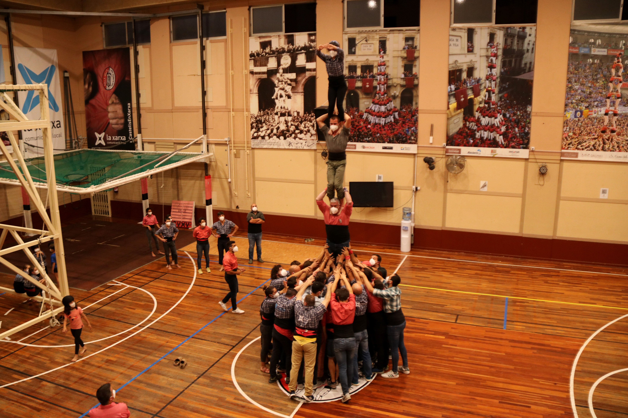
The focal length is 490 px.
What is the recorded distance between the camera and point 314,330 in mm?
7688

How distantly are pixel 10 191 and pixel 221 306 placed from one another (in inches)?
416

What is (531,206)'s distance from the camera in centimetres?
1442

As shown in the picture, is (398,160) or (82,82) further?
(82,82)

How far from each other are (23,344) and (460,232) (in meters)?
11.9

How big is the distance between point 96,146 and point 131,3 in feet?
18.6

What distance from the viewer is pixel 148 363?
30.2ft

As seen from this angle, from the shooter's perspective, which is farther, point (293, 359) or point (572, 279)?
point (572, 279)

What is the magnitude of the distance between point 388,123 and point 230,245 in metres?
7.10

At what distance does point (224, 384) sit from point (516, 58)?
38.2 feet

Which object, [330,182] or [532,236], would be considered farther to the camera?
[532,236]

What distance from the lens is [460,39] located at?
14.3 meters

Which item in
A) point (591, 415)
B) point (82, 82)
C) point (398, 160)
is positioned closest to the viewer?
point (591, 415)

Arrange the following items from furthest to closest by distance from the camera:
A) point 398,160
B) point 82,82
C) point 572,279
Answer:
point 82,82, point 398,160, point 572,279

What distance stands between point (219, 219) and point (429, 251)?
6677 millimetres

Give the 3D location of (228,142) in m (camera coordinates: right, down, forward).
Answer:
(-3.02, -2.36, 17.36)

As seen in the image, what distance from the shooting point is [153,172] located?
1457 centimetres

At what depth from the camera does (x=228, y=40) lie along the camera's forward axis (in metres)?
16.8

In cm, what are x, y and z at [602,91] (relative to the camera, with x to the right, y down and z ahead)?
(783, -318, 1334)

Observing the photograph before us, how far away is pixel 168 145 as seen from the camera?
18.3m

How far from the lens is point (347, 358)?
26.5ft

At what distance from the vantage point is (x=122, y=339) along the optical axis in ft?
33.1

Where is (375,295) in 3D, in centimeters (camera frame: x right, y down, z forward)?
(103, 145, 826)
